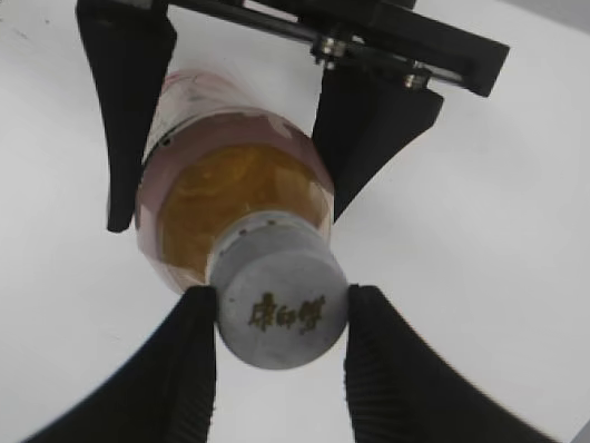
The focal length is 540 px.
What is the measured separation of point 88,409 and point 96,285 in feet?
0.896

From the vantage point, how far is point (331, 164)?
184 mm

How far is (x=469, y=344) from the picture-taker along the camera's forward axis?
1.359 feet

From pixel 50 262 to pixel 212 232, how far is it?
0.223 metres

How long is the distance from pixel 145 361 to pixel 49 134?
0.248m

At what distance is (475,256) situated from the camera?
1.282 feet

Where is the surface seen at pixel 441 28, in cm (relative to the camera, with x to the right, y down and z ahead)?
(4.2, -5.5, 15.7)

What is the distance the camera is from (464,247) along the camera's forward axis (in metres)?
0.386

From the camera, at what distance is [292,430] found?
0.401 metres

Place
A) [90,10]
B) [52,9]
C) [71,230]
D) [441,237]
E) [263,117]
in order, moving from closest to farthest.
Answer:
[90,10], [263,117], [52,9], [71,230], [441,237]

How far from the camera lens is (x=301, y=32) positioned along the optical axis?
14.4cm

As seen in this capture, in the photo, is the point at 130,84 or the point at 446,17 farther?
the point at 446,17

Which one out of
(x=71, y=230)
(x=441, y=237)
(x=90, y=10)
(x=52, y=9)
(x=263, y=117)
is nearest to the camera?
(x=90, y=10)

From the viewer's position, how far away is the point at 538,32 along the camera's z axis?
0.346m

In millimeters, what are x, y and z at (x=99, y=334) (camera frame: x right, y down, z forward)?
(-122, 70, 342)

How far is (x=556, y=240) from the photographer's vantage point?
0.402 metres

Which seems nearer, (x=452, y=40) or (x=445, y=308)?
(x=452, y=40)

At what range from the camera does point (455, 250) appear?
15.17 inches

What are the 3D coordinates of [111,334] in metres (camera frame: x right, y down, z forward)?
(-0.115, 0.071, 0.344)

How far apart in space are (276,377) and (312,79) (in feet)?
0.669

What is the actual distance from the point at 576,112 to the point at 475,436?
0.358m

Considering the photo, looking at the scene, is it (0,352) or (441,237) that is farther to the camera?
(441,237)

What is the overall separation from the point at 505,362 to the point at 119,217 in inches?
14.10
